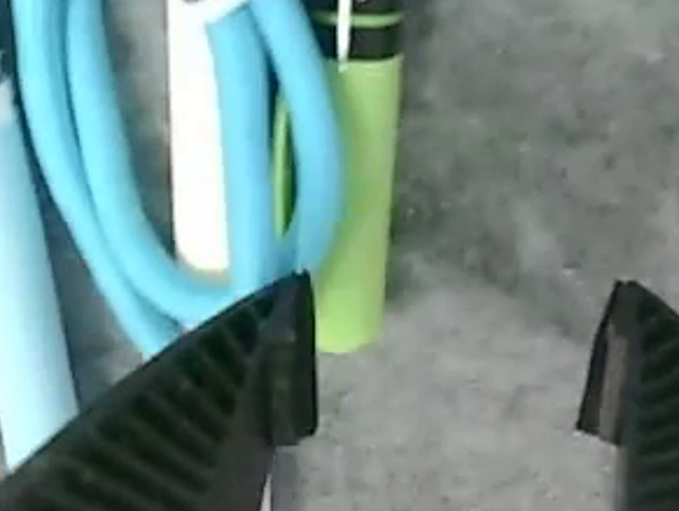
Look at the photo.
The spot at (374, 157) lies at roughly 13.1 cm from the camera.
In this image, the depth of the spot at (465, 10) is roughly 13.1 cm.
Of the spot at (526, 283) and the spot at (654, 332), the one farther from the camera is the spot at (526, 283).
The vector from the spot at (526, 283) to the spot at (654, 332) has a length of 3.3 cm.
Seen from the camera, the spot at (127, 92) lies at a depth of 13.8 cm.
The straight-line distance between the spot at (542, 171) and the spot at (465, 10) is 2.4 cm.
